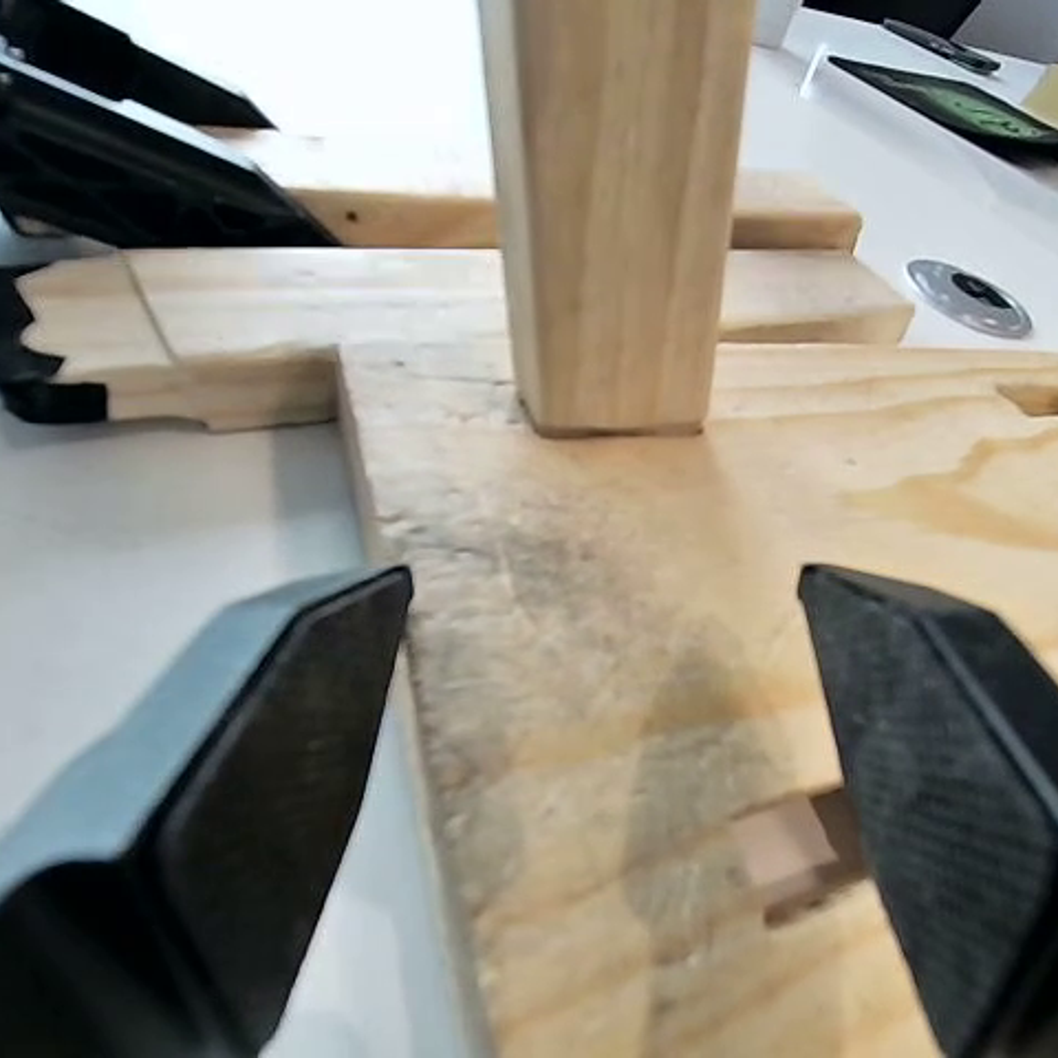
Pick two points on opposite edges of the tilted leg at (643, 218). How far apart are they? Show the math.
Real span ≈ 4.1 cm
Opposite edges: (499, 218), (732, 218)
Apparent span = 732 - 499 = 233 px
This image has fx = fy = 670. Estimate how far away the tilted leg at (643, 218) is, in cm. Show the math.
Distance from the camera = focal length · real span / apparent span = 670 · 4.1 / 233 = 11.8 cm
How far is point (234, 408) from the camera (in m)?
0.135
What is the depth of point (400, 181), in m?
0.178
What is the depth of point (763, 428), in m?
0.147
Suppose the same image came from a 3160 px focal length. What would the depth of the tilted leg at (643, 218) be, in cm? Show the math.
Distance from the camera = focal length · real span / apparent span = 3160 · 4.1 / 233 = 55.6 cm
